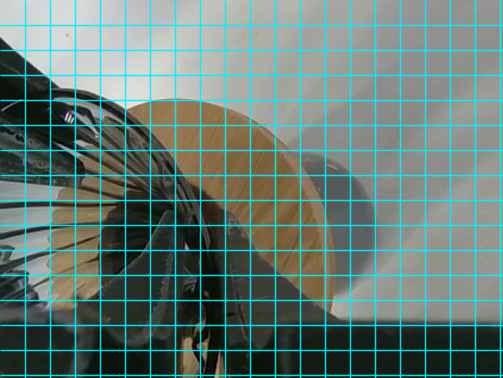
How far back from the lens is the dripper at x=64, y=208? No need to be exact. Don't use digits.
One hundred ninety-two millimetres

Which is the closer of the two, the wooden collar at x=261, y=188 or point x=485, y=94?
The wooden collar at x=261, y=188

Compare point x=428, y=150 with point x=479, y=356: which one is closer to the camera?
Point x=479, y=356

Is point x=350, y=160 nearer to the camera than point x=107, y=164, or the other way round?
Point x=107, y=164

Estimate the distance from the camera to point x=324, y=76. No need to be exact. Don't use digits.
Three hundred seven millimetres

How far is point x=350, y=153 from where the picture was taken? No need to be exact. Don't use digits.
Three hundred one millimetres

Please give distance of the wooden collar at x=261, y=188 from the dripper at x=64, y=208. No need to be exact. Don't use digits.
Seventy-seven millimetres

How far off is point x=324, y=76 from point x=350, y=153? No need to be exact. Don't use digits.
Forty-nine millimetres

